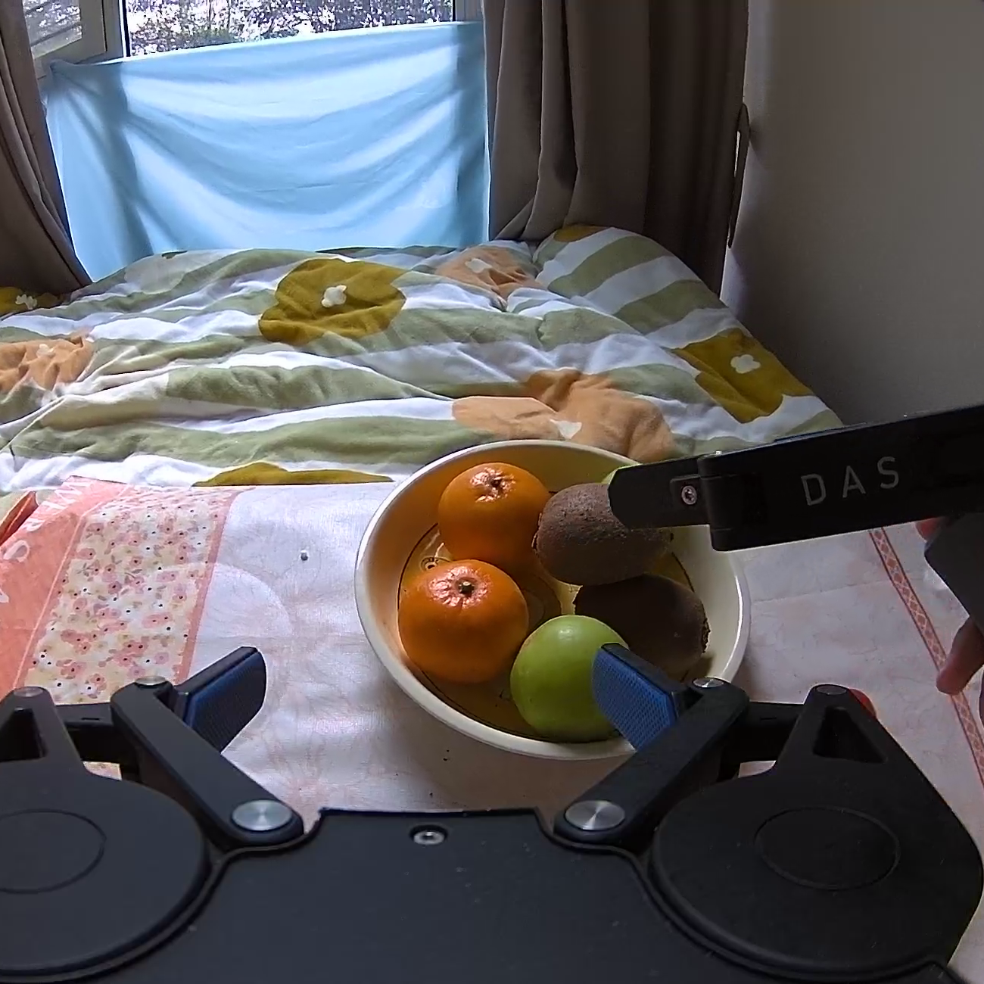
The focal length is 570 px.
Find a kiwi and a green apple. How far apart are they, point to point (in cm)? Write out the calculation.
Kiwi: at (582, 544), depth ≈ 24.5 cm
Green apple: at (552, 667), depth ≈ 21.4 cm
Gap in the image plane ≈ 5.1 cm
Depth gap = 24.5 − 21.4 = 3.1 cm
Distance = √(gap in the image plane² + depth gap²) = √(5.1² + 3.1²) = 6.0 cm
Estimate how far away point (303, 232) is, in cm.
133.2
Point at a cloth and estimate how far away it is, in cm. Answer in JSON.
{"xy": [611, 104], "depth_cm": 89.8}
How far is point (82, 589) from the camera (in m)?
0.31
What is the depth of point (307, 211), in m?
1.30
